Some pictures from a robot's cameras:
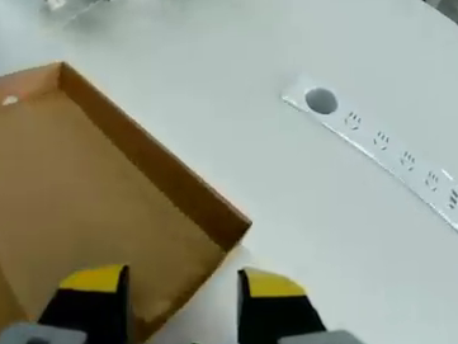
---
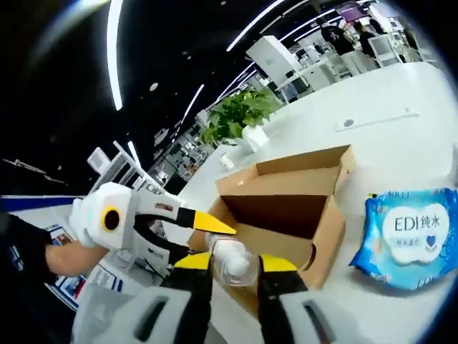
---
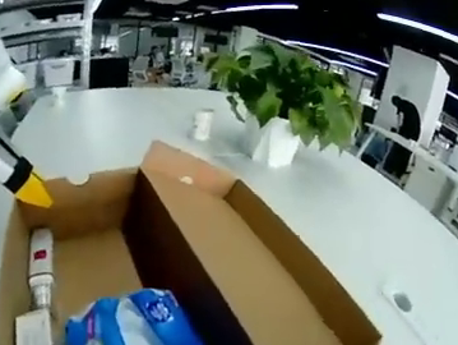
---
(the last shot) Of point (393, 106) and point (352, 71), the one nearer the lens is point (393, 106).
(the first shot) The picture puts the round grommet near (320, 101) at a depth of 301 mm.
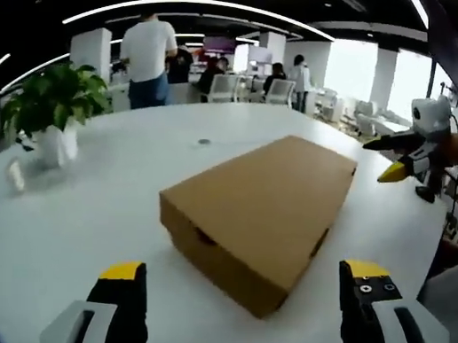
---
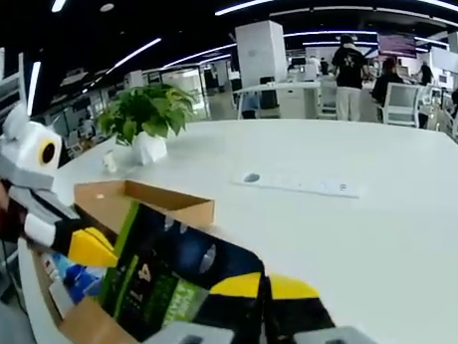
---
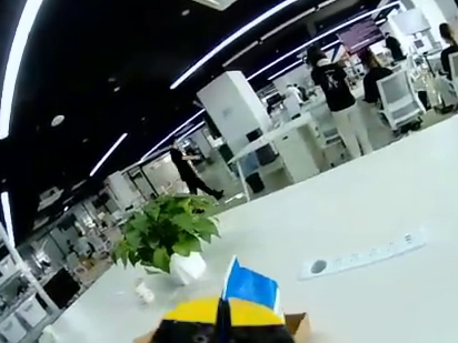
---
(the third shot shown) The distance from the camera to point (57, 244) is 275 mm.
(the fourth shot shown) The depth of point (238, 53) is 5174 mm.
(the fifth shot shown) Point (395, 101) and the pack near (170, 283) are 2614 mm apart.
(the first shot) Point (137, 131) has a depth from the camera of 222 mm.
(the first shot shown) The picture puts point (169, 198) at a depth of 228 mm.
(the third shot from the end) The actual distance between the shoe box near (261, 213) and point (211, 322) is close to 129 mm.
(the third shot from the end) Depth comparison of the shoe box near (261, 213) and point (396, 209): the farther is point (396, 209).
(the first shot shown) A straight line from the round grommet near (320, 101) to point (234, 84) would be 107 mm long.
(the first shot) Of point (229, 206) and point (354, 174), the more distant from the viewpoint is point (354, 174).
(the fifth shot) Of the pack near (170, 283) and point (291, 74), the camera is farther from point (291, 74).
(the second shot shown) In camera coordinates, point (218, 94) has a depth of 5492 mm.
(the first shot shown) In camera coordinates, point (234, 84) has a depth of 312 mm.
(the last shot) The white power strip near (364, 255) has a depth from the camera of 416 mm.
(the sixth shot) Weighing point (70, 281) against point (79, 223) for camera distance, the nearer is point (70, 281).
